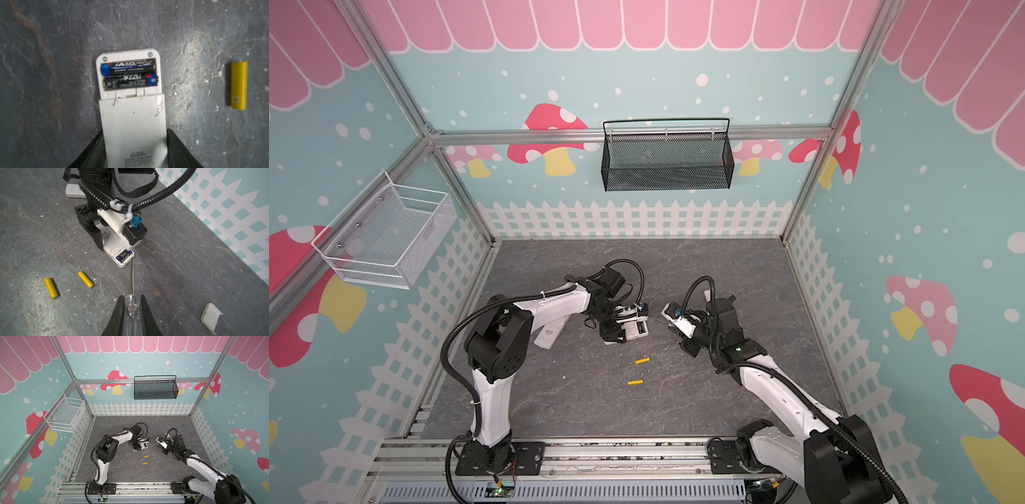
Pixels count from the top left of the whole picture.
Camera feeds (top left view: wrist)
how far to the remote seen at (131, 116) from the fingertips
Something like 2.9 cm.
